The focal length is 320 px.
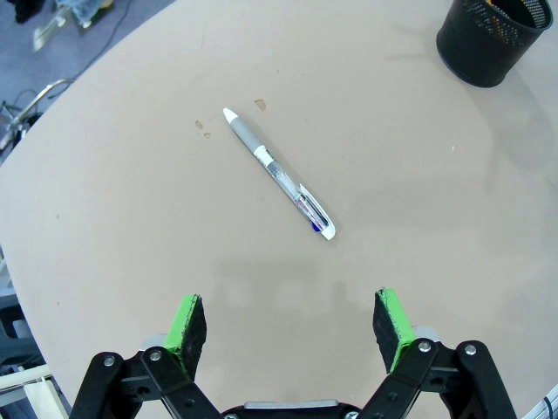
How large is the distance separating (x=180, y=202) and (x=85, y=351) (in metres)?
0.191

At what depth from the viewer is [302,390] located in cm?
23.1

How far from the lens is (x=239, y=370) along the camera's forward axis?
24.0 cm

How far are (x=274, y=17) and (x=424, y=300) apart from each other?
11.54 inches

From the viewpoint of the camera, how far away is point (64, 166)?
0.952ft

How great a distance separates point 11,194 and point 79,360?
0.227 metres

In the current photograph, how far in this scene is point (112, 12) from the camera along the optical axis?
4.627 feet

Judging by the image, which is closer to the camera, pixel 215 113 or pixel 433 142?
pixel 433 142

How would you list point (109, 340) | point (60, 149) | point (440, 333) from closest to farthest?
point (440, 333), point (109, 340), point (60, 149)

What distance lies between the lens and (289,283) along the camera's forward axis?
0.795 feet

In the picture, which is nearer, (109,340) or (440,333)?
(440,333)

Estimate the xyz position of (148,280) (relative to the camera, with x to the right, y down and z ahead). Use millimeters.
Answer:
(-115, 59, 260)

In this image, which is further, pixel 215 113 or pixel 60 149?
pixel 60 149

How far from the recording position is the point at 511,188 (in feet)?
0.729

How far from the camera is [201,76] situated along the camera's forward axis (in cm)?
27.5

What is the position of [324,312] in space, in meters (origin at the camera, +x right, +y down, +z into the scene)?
(0.036, 0.076, 0.236)

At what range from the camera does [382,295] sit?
0.131m

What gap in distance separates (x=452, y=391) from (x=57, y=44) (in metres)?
2.317

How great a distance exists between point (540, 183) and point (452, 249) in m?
0.116

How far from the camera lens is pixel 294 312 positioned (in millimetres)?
239

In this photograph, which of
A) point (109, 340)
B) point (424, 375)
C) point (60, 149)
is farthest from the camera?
point (60, 149)

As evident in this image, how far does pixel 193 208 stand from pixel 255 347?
0.417ft

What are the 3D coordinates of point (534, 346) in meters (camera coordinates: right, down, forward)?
(0.234, 0.121, 0.202)
